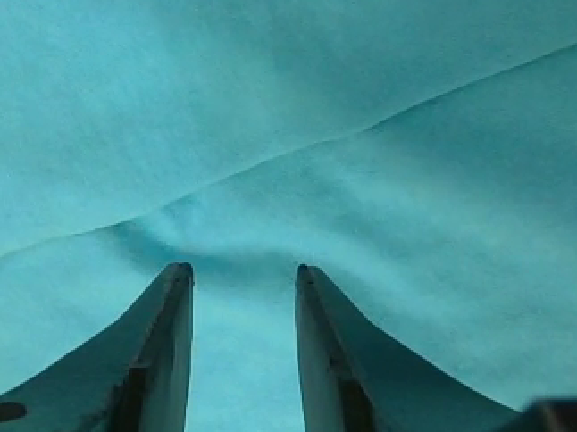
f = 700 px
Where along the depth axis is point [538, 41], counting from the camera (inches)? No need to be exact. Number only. 6
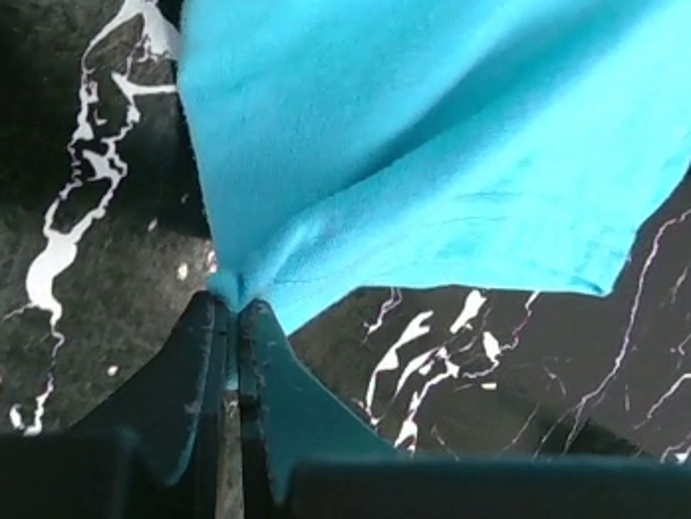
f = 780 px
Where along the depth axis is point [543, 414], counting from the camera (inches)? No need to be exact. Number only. 11
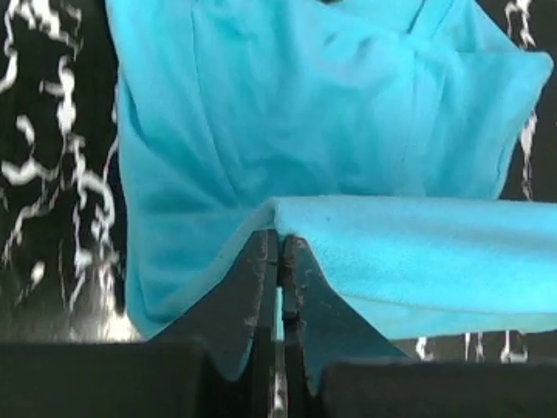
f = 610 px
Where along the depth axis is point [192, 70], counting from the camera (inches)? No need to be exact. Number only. 12
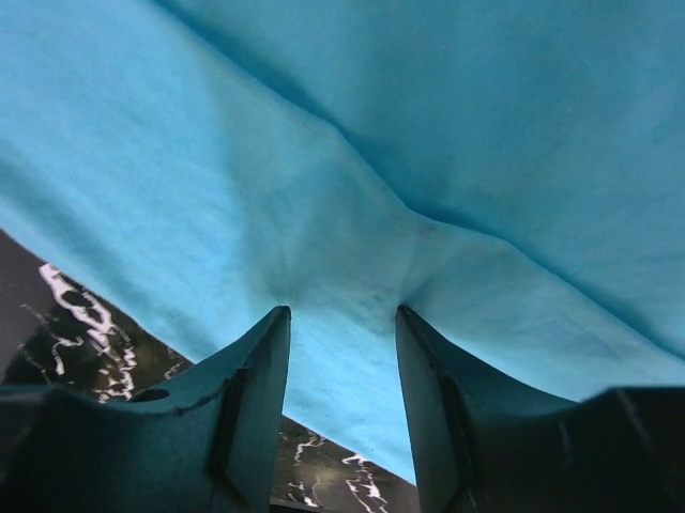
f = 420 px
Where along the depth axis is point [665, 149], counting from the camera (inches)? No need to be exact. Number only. 4
